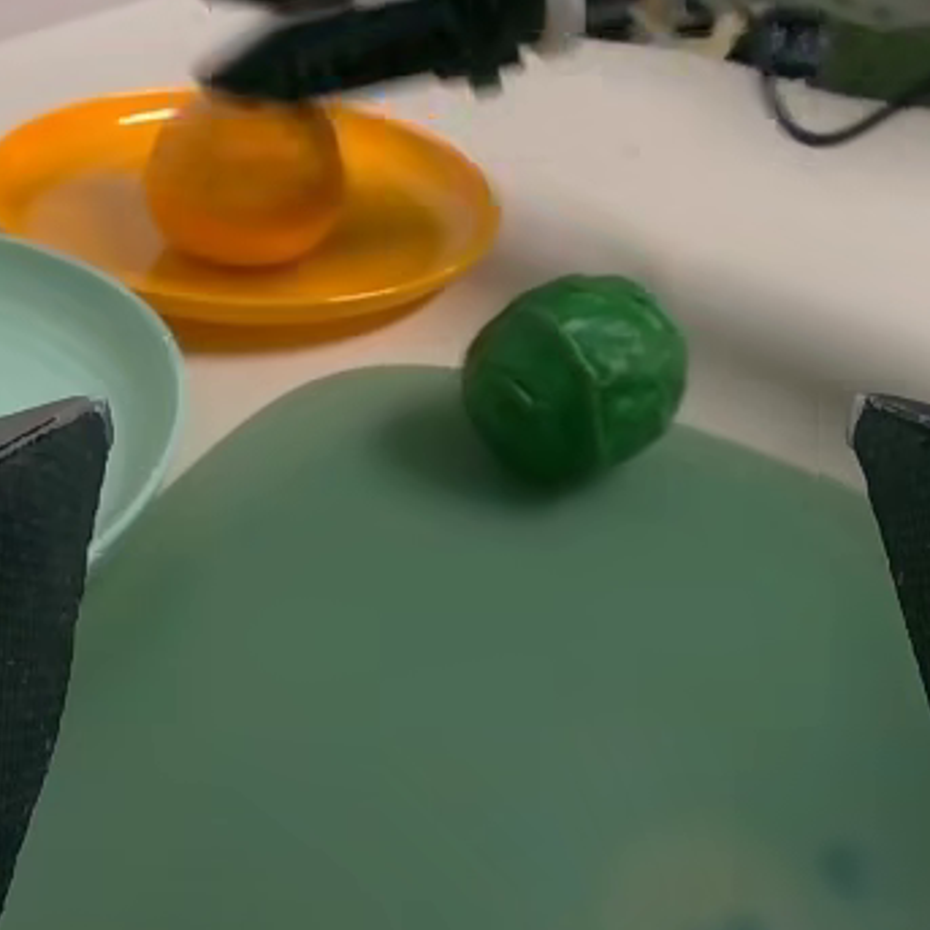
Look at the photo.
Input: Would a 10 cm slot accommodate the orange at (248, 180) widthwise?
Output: yes
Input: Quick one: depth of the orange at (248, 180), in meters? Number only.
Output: 0.360
